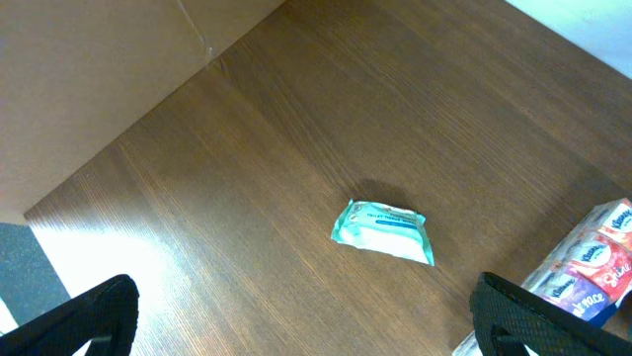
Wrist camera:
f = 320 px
- How far must the end effector move forward until its tips are level with the long Kleenex tissue pack seen at [580, 280]? Round it.
- around 19 cm
- How far apart are the fingertips and the teal wipes packet seen at [380, 227]? Round it.
- around 31 cm
- The long Kleenex tissue pack seen at [580, 280] sits on which side of the fingers, left or right?
- right
